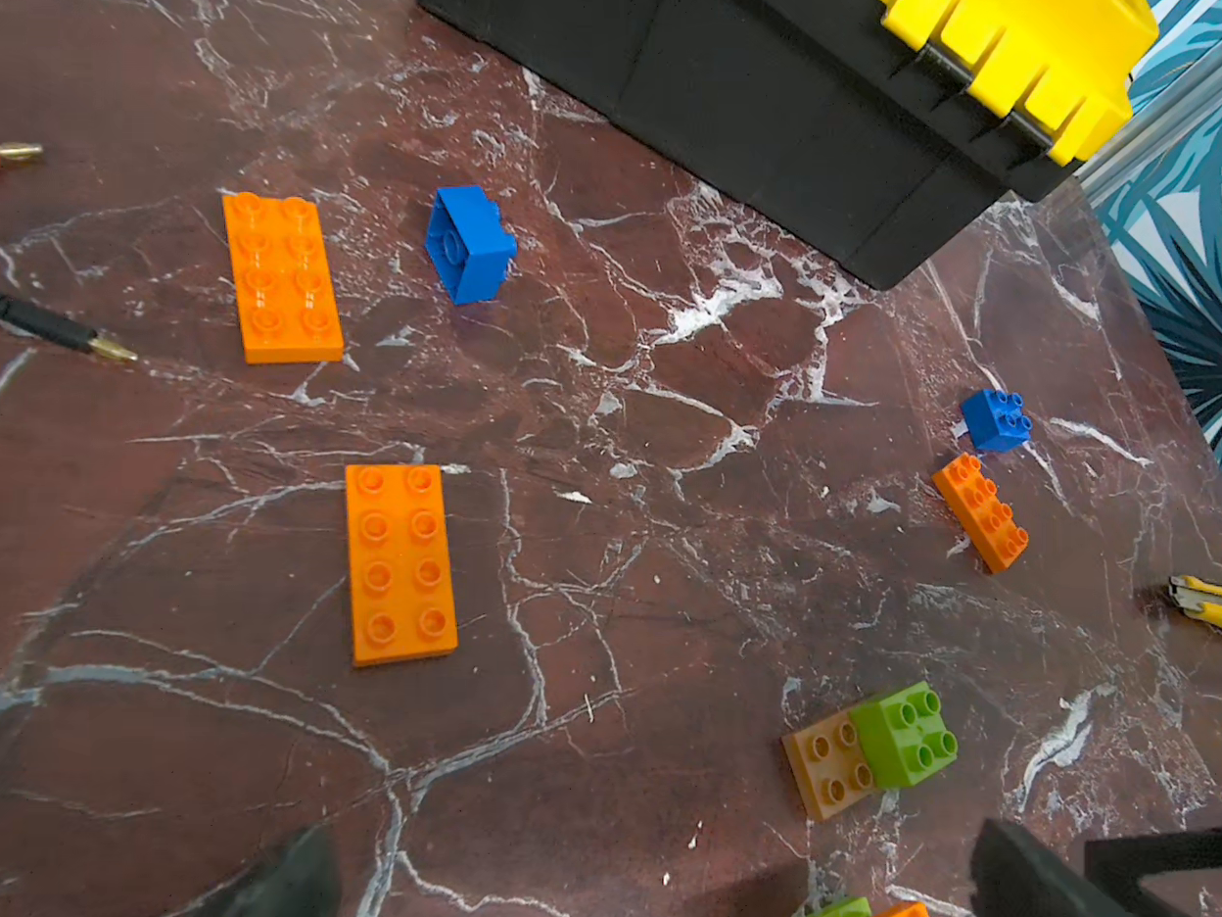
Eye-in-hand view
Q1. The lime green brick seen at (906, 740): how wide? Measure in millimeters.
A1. around 36 millimeters

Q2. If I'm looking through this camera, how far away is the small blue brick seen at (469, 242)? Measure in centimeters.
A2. around 26 centimeters

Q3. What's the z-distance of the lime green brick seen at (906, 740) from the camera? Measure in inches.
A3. around 11 inches

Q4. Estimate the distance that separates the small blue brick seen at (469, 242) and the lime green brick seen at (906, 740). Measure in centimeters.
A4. around 26 centimeters

